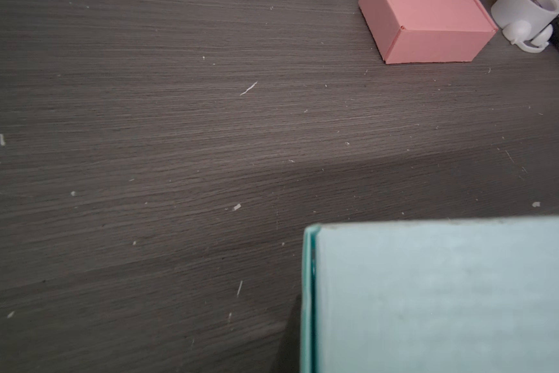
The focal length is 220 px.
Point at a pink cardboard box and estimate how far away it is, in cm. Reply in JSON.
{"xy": [421, 30], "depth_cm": 24.7}
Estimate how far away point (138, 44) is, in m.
0.213
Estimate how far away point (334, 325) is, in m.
0.080
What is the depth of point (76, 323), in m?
0.132
